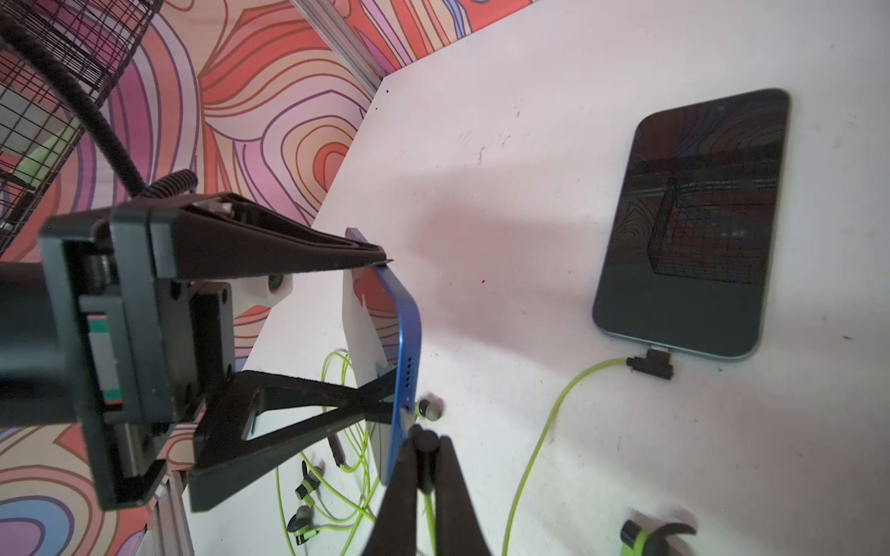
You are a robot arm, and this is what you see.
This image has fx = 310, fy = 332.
[INFO] the flat phone longest dimension (centimetres): 17
[INFO] camera depth of the small dark plug (centimetres): 9
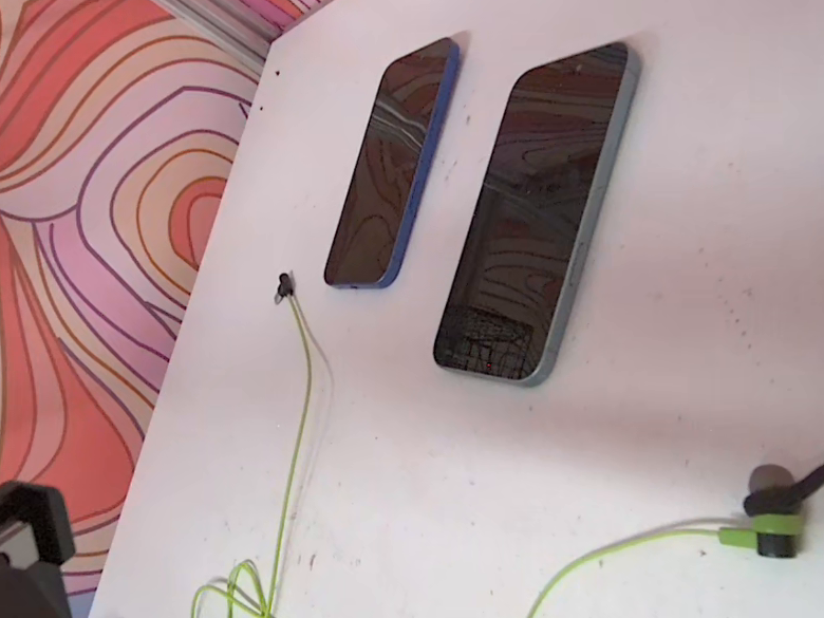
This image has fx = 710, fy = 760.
[INFO] the larger phone @ <539, 212> longest dimension (centimetres): 15
[INFO] camera depth of the smaller blue-edged phone @ <394, 162> (centimetres): 44
